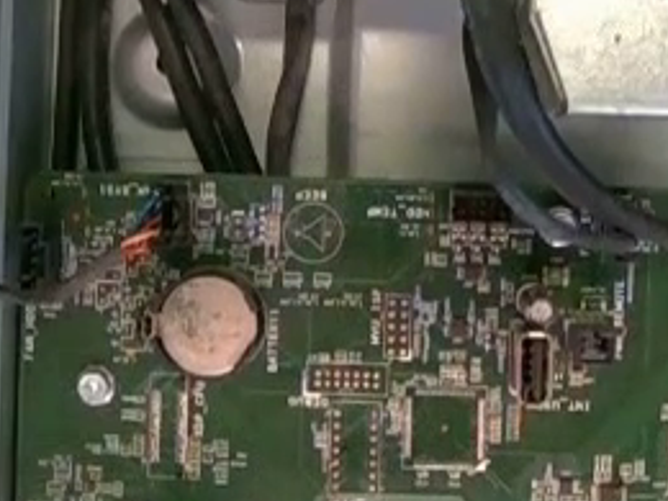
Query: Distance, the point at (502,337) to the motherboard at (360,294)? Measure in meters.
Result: Best guess: 0.030 m.
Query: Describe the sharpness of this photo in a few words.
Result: Somewhat blurry and low-resolution
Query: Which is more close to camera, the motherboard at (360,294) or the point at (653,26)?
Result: The nearer one is the point at (653,26).
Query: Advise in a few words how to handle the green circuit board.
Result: Hold by edges, avoid static
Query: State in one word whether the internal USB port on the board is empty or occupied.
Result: Empty
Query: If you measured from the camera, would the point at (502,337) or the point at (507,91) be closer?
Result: The point at (507,91) is nearer.
